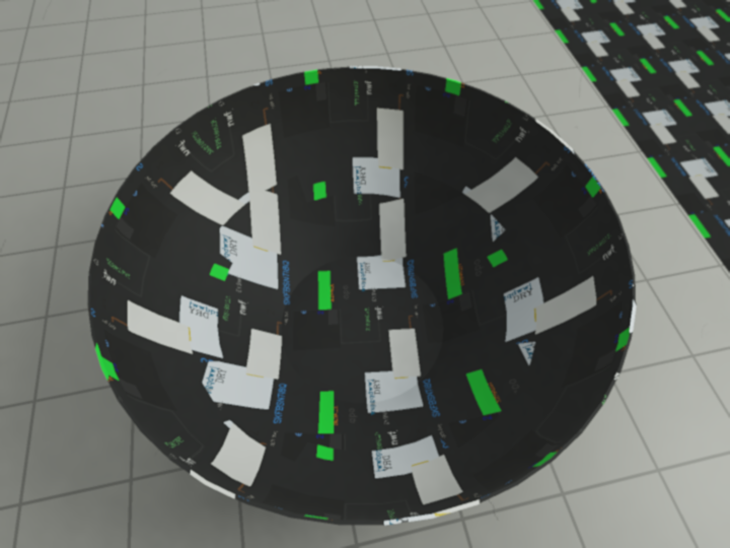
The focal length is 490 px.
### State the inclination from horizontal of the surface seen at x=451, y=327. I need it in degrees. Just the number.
38

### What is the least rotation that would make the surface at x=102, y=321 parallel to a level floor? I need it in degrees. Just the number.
82

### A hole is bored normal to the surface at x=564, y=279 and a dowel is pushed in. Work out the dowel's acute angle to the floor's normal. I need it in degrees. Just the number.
60

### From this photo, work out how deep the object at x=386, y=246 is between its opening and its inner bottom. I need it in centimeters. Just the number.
9.0

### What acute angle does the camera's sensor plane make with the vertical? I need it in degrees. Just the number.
58

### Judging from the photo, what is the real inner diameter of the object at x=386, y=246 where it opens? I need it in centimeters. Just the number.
22.7

